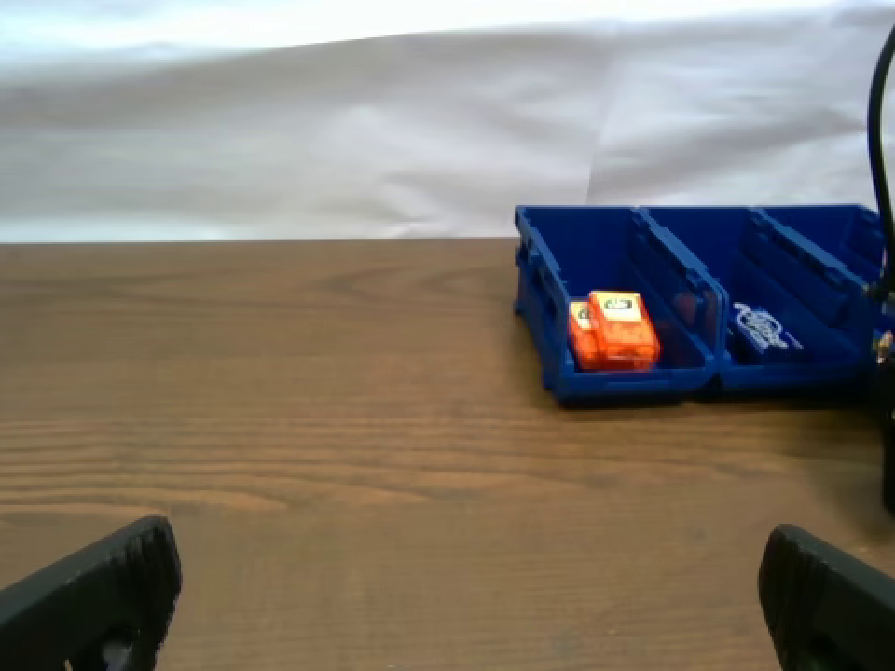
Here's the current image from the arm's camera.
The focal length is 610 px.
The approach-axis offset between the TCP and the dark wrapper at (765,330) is 305 millimeters.
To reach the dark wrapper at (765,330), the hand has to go right.
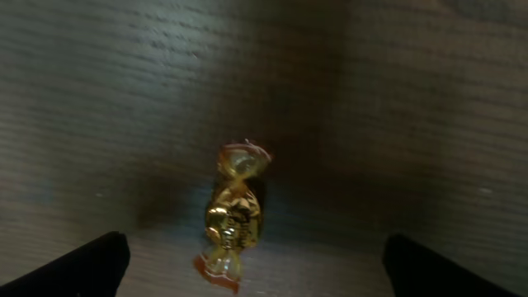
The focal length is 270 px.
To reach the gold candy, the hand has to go left.
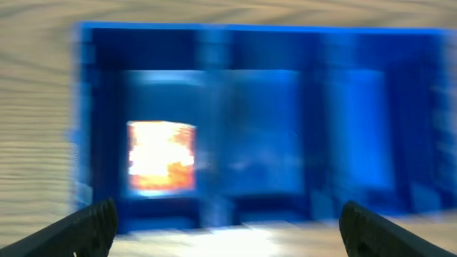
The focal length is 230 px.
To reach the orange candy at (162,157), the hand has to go left.
